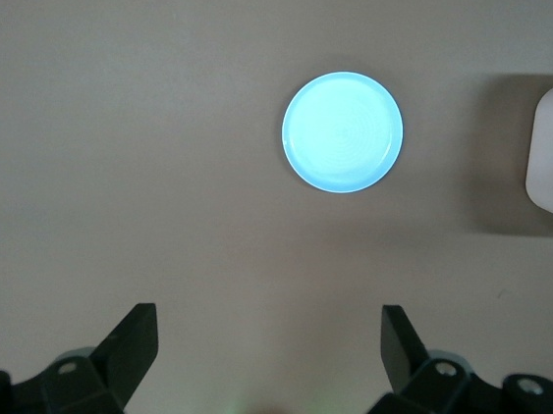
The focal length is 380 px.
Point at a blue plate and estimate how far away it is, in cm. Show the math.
Location: (343, 124)
Edges: (282, 132), (402, 132)
Span in the image = 402 - 282 = 120 px
Actual span: about 18.5 cm
Distance from the camera = focal length * actual span / span in the image = 380 * 18.5 / 120 = 58.6 cm
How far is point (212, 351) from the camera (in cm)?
66.9
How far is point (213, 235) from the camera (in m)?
0.636
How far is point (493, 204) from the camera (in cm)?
61.6
